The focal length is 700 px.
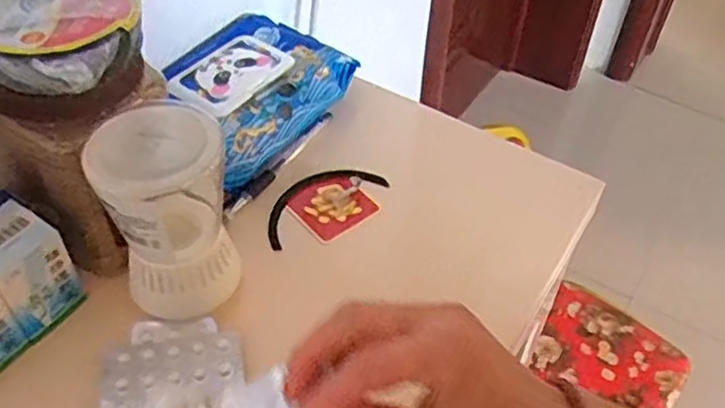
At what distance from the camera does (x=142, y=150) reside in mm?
389

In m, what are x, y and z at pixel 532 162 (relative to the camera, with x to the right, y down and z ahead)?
(0.143, -0.035, 0.590)

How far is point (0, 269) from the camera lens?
40.0cm

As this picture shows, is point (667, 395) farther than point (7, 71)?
Yes

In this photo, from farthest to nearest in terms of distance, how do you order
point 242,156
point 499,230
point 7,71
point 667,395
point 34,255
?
point 667,395
point 499,230
point 242,156
point 34,255
point 7,71

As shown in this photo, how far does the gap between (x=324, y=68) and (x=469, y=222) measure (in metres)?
0.192

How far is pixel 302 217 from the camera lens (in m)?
0.535

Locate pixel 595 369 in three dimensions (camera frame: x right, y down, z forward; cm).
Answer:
(36.8, 26.2, 110.9)

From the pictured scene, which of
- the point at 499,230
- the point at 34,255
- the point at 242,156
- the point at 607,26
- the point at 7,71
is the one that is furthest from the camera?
the point at 607,26

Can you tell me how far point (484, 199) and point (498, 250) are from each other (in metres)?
0.049

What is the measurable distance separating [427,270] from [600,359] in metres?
0.599

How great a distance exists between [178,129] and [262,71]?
17.2 cm

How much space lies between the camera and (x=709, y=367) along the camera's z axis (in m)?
1.471

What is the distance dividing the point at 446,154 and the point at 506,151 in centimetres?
5.3

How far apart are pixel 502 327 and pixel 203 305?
0.310 meters

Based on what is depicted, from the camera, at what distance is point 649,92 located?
2.078 m

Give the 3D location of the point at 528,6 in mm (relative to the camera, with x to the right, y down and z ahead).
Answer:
(448, -534, 1896)

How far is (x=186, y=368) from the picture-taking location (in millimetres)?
438

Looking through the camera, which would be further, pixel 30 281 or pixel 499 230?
pixel 499 230

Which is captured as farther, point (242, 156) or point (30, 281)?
point (242, 156)

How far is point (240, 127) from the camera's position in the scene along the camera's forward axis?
517 mm

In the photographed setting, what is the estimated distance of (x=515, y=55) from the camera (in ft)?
6.642

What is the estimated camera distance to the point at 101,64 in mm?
375
